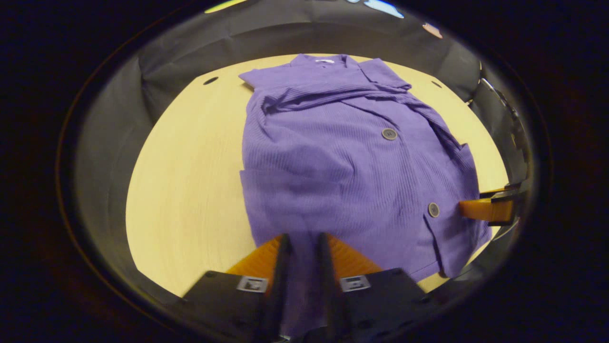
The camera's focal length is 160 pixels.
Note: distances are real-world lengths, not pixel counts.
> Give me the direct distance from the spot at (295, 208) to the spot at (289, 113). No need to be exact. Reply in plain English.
6 inches or so.
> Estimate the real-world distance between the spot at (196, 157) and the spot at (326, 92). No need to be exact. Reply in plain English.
Roughly 9 inches.
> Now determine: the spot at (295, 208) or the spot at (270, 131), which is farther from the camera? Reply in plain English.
the spot at (270, 131)
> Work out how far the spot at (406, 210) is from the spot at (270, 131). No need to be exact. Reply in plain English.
approx 8 inches
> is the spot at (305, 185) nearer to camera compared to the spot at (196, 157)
yes
